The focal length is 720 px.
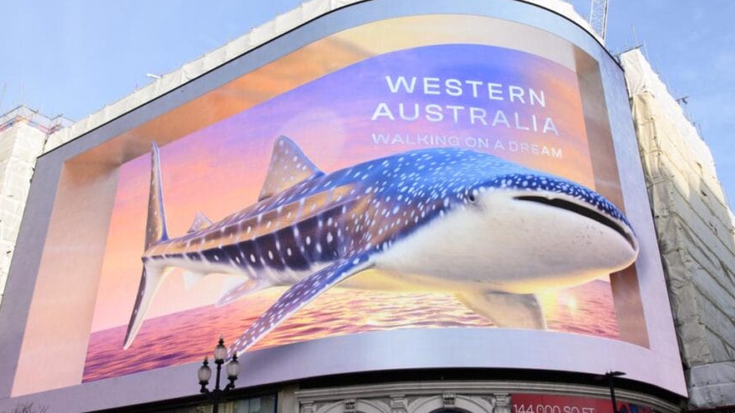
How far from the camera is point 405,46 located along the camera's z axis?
2708cm

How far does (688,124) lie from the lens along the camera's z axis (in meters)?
37.6

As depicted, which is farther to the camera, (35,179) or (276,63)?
(35,179)

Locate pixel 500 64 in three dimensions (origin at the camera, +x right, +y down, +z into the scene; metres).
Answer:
(4.94, -5.26, 26.76)

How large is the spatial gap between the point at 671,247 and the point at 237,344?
17181 millimetres

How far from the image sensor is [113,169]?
33.0 metres

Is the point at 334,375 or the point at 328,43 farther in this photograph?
the point at 328,43

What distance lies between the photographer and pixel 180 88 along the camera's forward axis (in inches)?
1261

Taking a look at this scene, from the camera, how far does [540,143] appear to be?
83.1 feet

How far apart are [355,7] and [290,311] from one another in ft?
43.4

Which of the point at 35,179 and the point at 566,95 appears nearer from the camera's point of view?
the point at 566,95

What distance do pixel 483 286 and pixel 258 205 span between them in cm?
875

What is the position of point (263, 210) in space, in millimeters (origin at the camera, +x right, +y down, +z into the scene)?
(-3709, 137, 25469)

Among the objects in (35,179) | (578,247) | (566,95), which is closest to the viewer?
(578,247)

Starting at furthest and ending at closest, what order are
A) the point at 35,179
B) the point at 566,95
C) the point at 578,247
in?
the point at 35,179 > the point at 566,95 > the point at 578,247

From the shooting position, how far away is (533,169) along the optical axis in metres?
24.2

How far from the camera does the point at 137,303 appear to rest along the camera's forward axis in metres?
27.6

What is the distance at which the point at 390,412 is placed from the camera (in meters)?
21.1

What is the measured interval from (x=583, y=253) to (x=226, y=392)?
11346 mm

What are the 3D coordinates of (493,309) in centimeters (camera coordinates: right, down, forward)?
(388, 318, 2222)

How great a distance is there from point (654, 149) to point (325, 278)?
1628cm

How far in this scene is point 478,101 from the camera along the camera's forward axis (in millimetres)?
25753

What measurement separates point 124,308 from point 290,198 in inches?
347
